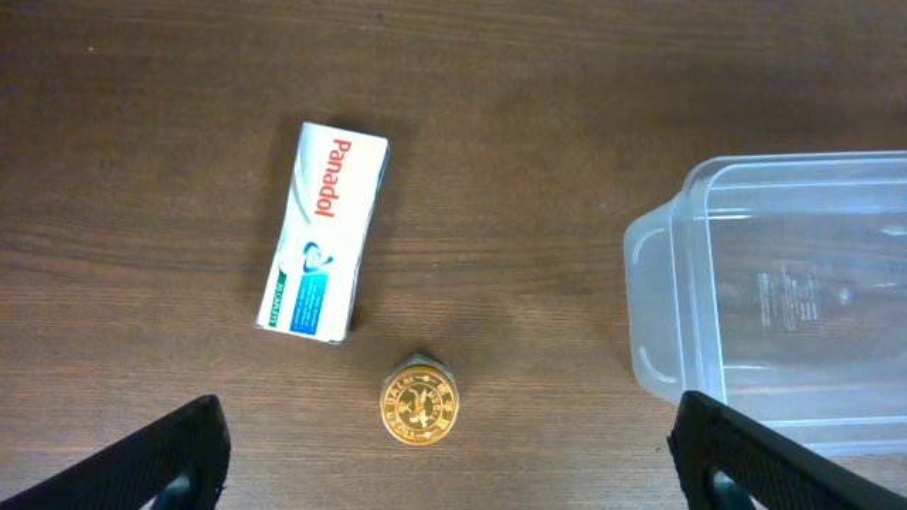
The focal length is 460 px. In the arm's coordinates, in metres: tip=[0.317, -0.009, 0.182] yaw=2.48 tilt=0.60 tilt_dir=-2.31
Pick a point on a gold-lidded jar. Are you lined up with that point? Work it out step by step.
Gold-lidded jar: at (420, 397)
Spot straight below the gripper: (436, 355)
Offset right in the picture ≈ -0.008 m
Offset up in the picture ≈ -0.018 m
Picture right, in the arm's axes = (cos(yaw), sin(yaw)) = (cos(2.48), sin(2.48)) = (-0.789, 0.614)
Picture up, in the arm's axes = (-sin(yaw), cos(yaw)) = (-0.614, -0.789)
Move = offset right * picture right + offset up * picture up = -0.008 * (-0.789, 0.614) + (-0.018) * (-0.614, -0.789) = (0.017, 0.009) m
New position = tip + move = (0.317, -0.009) + (0.017, 0.009) = (0.334, 0.000) m
Distance to move = sqrt(0.017^2 + 0.009^2) = 0.019 m
Lined up (within 0.02 m)? 0.019 < 0.02, so yes
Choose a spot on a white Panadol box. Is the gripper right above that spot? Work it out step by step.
White Panadol box: at (342, 156)
Spot straight below the gripper: (436, 355)
Offset right in the picture ≈ -0.056 m
Offset up in the picture ≈ 0.115 m
Picture right, in the arm's axes = (cos(yaw), sin(yaw)) = (cos(2.48), sin(2.48)) = (-0.789, 0.614)
Picture up, in the arm's axes = (-sin(yaw), cos(yaw)) = (-0.614, -0.789)
Move = offset right * picture right + offset up * picture up = -0.056 * (-0.789, 0.614) + 0.115 * (-0.614, -0.789) = (-0.026, -0.125) m
New position = tip + move = (0.317, -0.009) + (-0.026, -0.125) = (0.291, -0.134) m
Distance to move = sqrt((-0.026)^2 + (-0.125)^2) = 0.128 m
Lined up (within 0.02 m)? 0.128 >= 0.02, so no
